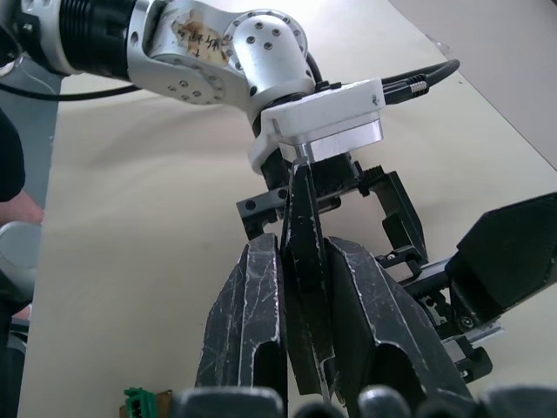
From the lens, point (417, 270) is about 15 cm away.
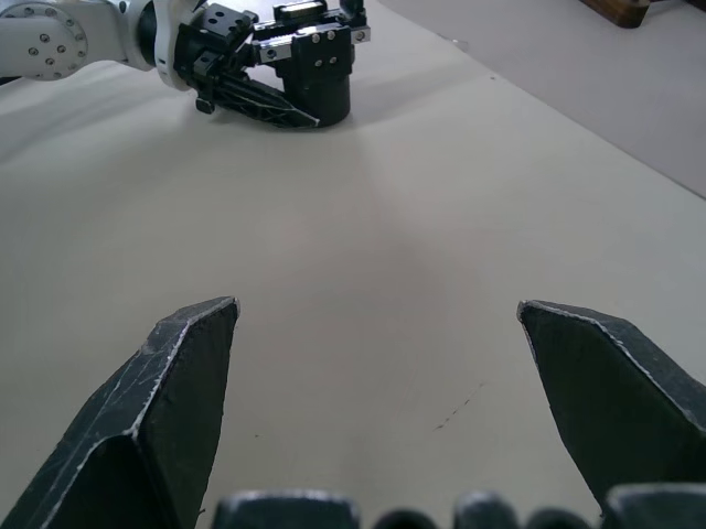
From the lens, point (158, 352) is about 7 cm away.
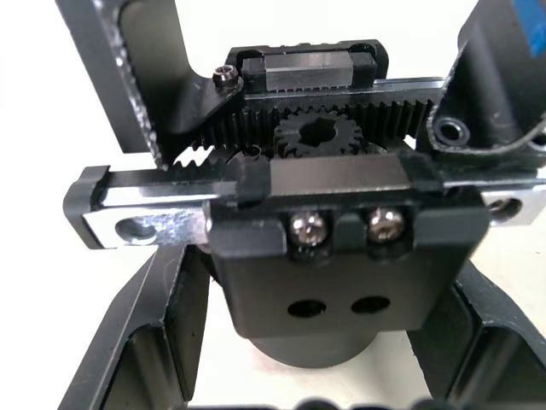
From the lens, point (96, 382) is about 5 cm away.
